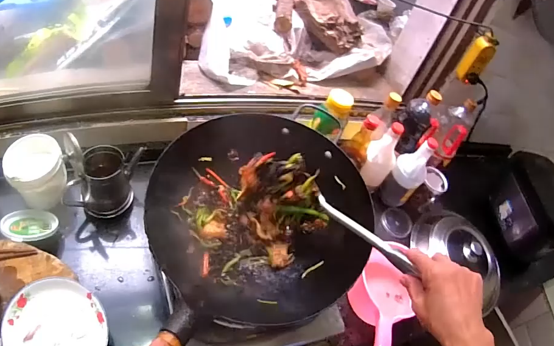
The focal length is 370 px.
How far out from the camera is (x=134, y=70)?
0.740m

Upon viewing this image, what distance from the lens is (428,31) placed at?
92.9 centimetres

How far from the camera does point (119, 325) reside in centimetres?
58.6

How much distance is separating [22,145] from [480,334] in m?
0.803

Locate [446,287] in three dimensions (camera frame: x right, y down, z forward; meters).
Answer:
(0.185, 0.116, 0.359)

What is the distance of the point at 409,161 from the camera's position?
84.4cm

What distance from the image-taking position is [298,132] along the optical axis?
66.6 cm

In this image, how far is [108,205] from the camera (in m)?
0.693

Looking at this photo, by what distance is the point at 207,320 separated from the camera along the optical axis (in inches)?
20.14

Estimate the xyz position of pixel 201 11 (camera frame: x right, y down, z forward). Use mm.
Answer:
(-185, -427, 897)

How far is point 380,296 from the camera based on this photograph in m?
0.736

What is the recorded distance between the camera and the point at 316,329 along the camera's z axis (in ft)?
1.864

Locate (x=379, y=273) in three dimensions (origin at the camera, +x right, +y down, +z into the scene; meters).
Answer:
(0.241, 0.227, 0.822)

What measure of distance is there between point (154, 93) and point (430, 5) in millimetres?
744
